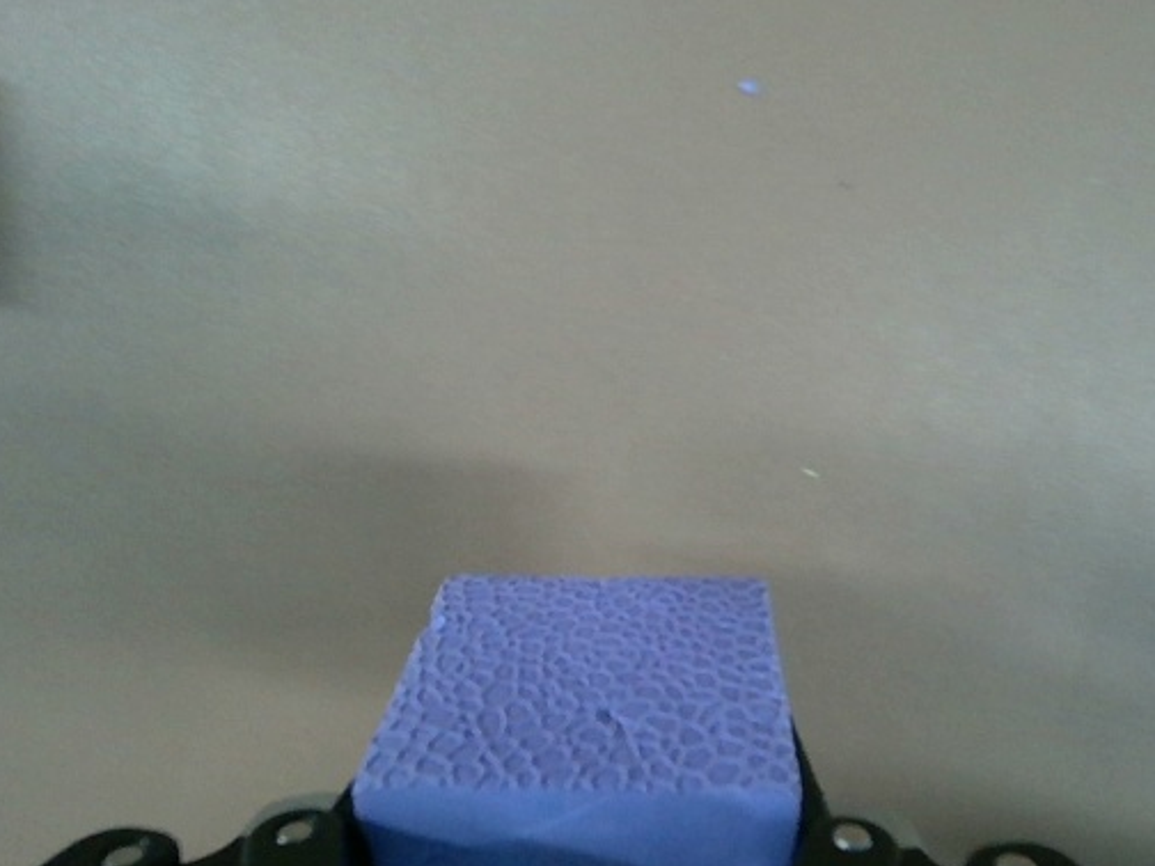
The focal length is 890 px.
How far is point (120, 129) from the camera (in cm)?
25.6
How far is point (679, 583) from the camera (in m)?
0.16
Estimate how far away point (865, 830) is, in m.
0.11
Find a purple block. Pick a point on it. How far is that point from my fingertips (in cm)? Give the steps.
Where the fingertips would meet: at (597, 780), depth ~ 16.4 cm
Purple block: at (578, 780), depth ~ 11.3 cm
Forward = object depth - fingertip depth = 11.3 - 16.4 = -5.1 cm
Right of the fingertips ~ 0.1 cm
Down from the fingertips ~ -2.0 cm
Total distance = sqrt(forward**2 + right**2 + down**2) = sqrt((-5.1)**2 + 0.1**2 + (-2.0)**2) = 5.5 cm
